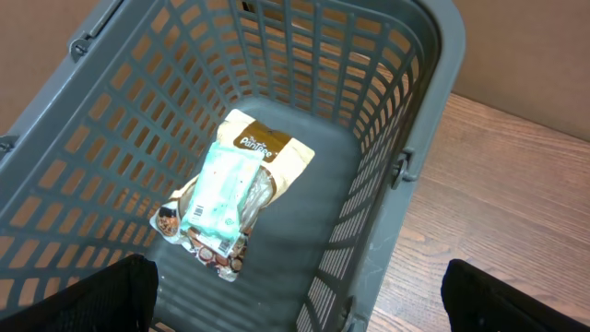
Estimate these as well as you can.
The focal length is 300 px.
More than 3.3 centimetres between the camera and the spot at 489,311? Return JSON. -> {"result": true}
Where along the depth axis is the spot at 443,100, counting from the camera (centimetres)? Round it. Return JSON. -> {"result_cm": 21}
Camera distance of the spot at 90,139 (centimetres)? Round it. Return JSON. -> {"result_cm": 29}
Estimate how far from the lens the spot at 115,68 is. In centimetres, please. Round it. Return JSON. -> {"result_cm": 28}
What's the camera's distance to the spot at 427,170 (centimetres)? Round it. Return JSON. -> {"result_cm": 48}
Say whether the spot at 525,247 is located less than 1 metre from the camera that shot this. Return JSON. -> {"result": true}
